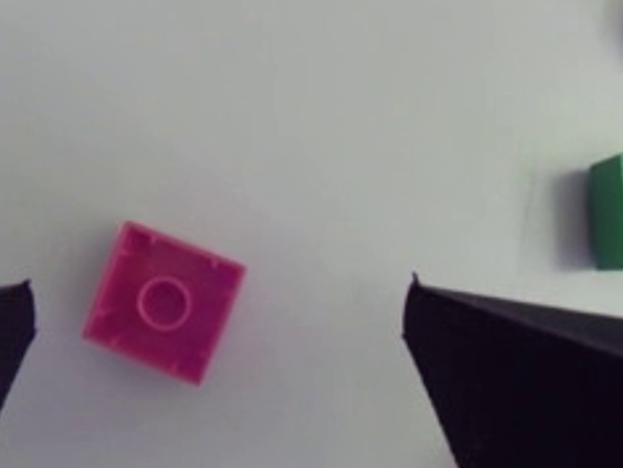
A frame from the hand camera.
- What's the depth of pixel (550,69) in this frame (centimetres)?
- 17.3 cm.
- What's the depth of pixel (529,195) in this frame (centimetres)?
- 17.0 cm.
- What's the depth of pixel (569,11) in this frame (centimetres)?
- 17.4 cm.
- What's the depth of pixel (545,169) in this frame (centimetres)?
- 17.1 cm.
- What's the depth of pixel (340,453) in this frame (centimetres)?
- 16.3 cm.
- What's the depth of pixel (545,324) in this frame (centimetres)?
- 7.8 cm.
